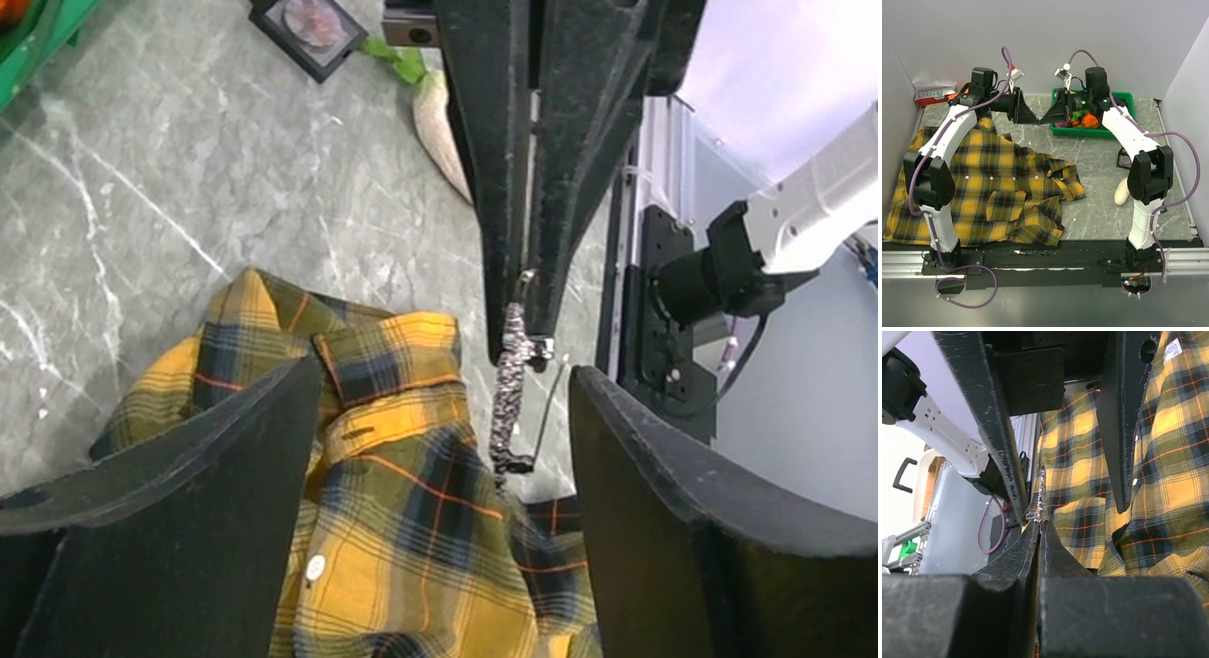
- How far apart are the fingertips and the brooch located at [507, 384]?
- About 20 mm
